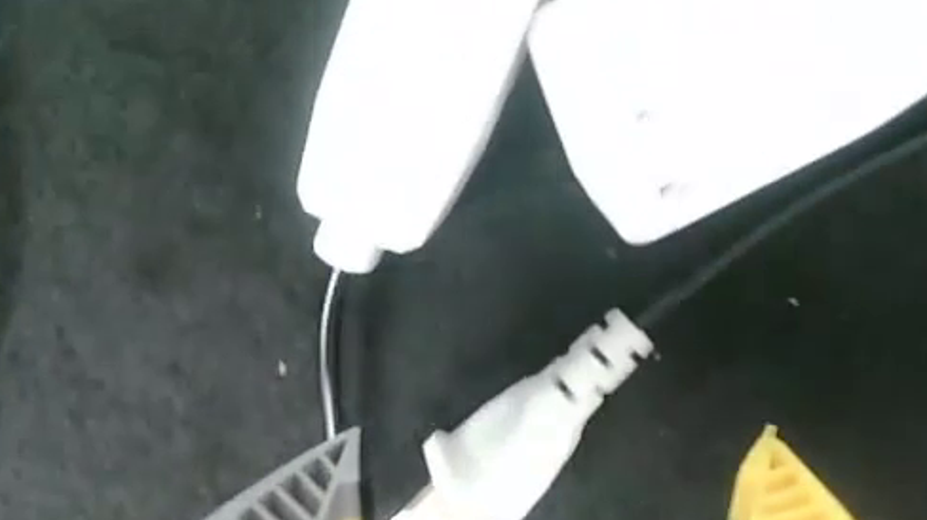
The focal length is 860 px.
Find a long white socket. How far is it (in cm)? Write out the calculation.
Position in the image: (435, 59)
Endpoints: (336, 34), (506, 93)
Size in the image = sqrt((506 - 336)**2 + (93 - 34)**2) = 180 px
Physical size ~ 2.3 cm
Distance = focal length * physical size / size in the image = 860 * 2.3 / 180 = 11.0 cm
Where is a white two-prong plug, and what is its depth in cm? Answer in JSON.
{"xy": [492, 458], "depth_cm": 12.9}
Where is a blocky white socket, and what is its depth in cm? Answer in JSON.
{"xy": [768, 48], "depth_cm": 10.4}
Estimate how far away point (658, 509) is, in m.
0.141
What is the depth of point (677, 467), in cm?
13.9
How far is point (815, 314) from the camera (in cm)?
13.0
